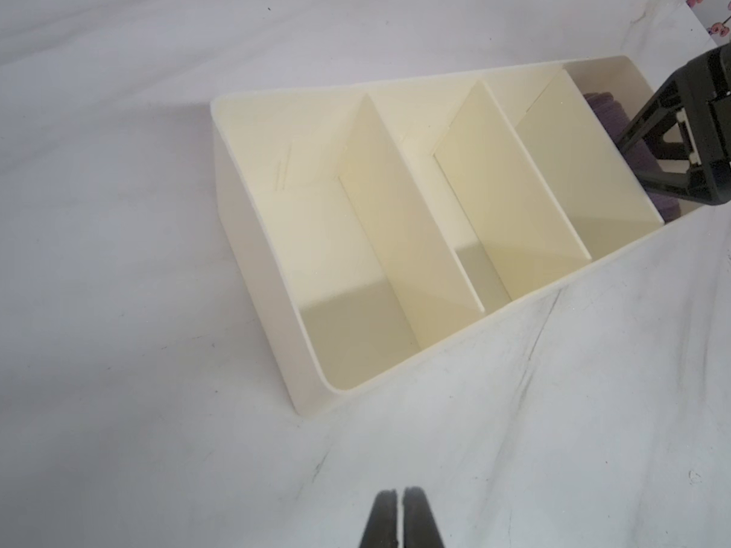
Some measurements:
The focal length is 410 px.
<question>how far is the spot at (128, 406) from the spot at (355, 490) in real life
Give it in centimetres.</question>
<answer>Approx. 10.2 cm.</answer>
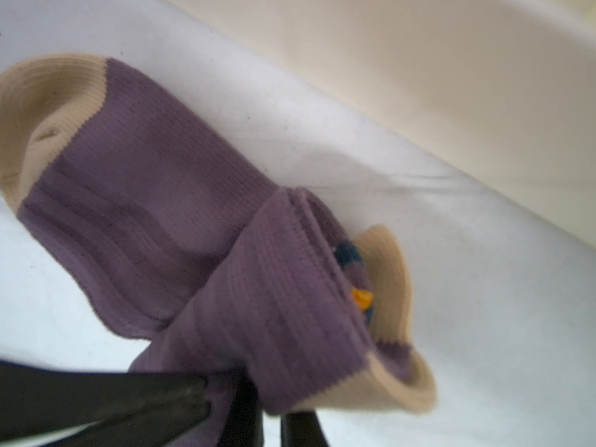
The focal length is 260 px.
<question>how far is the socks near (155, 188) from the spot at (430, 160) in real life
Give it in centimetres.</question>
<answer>Approx. 10.3 cm.</answer>
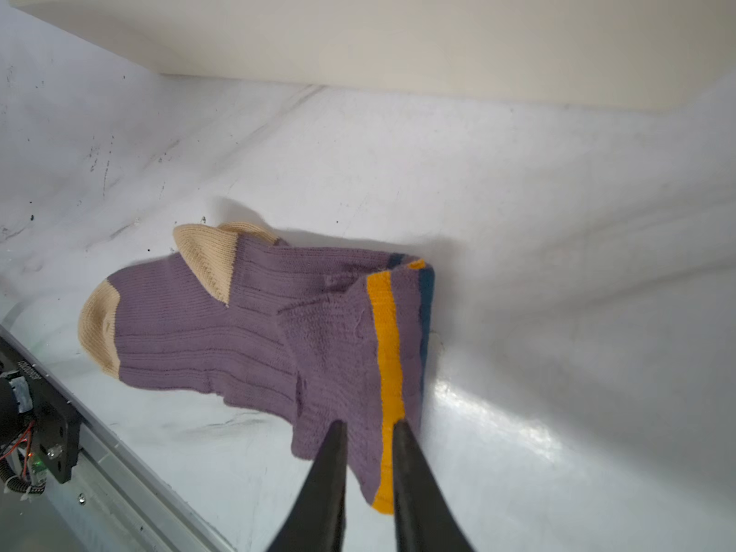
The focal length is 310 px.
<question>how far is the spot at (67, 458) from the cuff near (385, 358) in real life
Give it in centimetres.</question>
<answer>Approx. 36.4 cm.</answer>
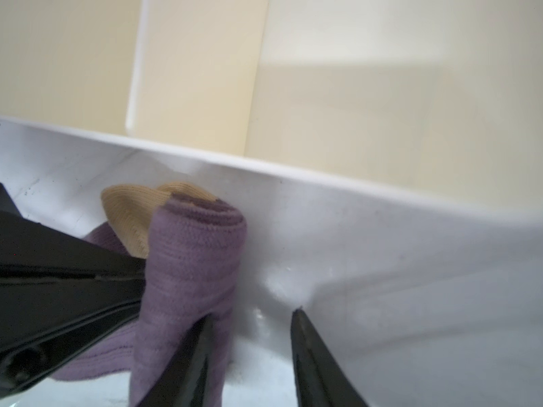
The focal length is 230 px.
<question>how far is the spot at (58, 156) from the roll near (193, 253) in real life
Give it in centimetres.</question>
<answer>Approx. 15.7 cm.</answer>
